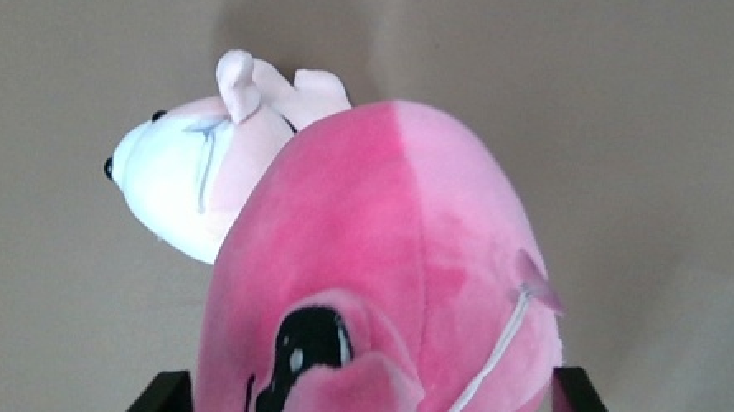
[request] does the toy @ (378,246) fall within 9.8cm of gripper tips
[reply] yes
